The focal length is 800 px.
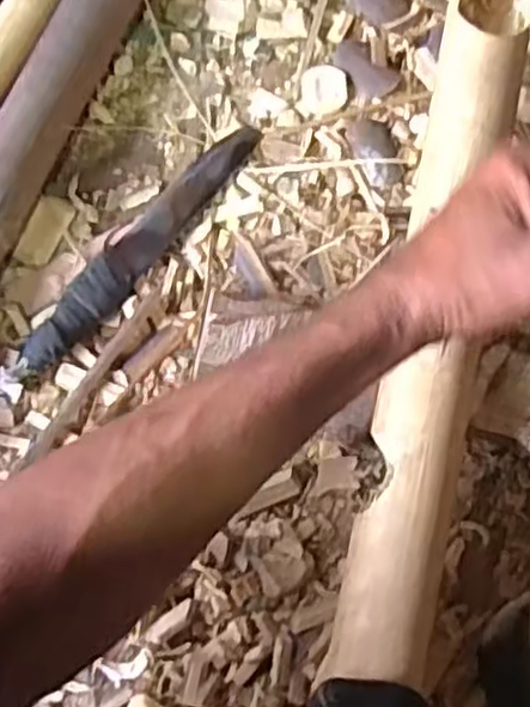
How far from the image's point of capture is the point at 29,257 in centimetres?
63.7

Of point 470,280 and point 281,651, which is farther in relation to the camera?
point 281,651

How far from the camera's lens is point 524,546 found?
62.9 cm

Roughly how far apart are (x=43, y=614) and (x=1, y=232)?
36.7cm

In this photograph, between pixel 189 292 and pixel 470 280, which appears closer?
pixel 470 280

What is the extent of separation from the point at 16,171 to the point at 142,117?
0.120 meters

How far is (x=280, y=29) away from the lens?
0.671 m

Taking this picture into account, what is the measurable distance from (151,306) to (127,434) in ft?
1.017

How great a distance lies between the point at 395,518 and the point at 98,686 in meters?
0.256

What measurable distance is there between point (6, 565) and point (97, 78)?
463mm

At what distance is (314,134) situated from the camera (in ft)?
2.166

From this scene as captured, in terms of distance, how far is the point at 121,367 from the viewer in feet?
2.072

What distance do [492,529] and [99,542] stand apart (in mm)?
397

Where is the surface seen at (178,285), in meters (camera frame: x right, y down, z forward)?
(-0.069, -0.057, 0.647)

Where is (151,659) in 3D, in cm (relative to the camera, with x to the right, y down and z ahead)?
(-8.2, 21.9, 61.1)

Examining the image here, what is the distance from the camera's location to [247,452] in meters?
0.345

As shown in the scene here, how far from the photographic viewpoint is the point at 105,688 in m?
0.613

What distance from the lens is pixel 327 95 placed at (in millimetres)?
661

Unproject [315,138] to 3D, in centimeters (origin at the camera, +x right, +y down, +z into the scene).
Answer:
(4.3, -18.3, 65.9)

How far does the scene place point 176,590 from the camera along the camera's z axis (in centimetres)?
62.0
